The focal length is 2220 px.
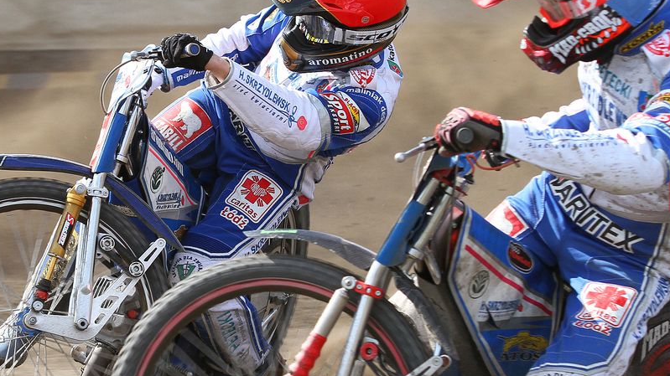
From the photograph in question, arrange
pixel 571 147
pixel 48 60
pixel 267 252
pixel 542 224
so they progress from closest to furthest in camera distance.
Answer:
pixel 571 147 < pixel 542 224 < pixel 267 252 < pixel 48 60

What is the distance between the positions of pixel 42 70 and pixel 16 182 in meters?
10.8

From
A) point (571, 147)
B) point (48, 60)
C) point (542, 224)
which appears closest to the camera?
point (571, 147)

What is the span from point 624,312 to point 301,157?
213cm

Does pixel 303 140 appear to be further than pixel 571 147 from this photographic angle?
Yes

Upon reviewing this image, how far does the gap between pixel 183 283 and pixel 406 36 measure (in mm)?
13670

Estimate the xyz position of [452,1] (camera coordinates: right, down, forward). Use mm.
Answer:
(1070, -1706, 20286)

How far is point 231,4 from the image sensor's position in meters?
20.1

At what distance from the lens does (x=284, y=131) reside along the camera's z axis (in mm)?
7896

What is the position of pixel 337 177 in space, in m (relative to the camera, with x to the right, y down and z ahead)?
(0.02, -0.07, 16.29)

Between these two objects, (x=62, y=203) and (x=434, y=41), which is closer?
(x=62, y=203)

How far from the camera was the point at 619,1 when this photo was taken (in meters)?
6.31

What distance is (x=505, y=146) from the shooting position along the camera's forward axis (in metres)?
5.87

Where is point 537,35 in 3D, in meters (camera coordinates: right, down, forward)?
(0.60, -0.45, 6.63)

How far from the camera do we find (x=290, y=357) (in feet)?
27.3

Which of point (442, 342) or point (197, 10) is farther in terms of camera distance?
point (197, 10)

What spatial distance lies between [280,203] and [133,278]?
0.87 meters

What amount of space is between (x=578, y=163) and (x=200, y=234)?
288 centimetres

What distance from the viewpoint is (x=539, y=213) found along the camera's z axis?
719cm

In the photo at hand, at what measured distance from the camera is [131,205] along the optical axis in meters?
8.12

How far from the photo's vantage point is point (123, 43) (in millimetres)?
19348

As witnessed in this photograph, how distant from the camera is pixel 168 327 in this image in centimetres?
600

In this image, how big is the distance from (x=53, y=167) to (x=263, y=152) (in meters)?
0.95
